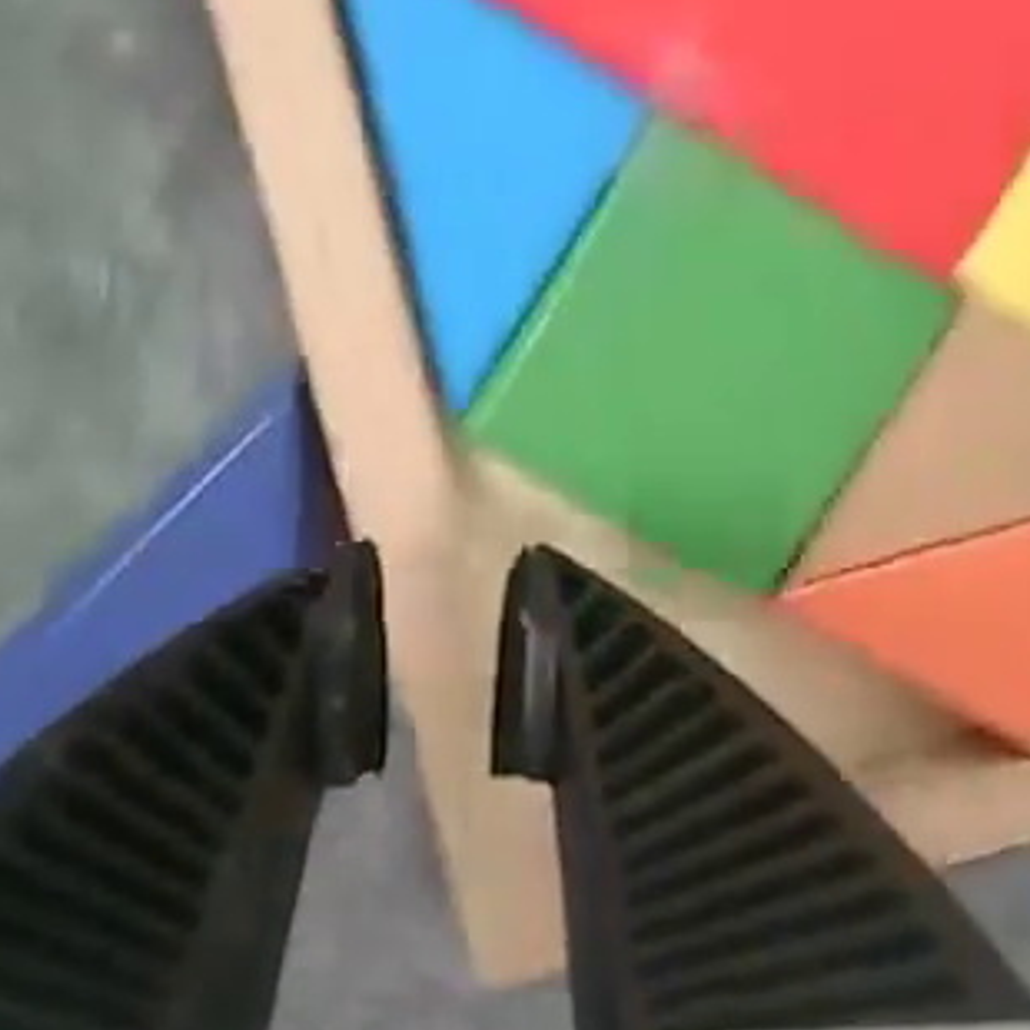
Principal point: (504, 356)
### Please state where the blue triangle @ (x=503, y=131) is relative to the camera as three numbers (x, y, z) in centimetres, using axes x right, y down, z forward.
(0.0, -2.1, 13.7)

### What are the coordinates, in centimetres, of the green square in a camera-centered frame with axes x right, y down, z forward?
(2.1, 0.0, 14.4)

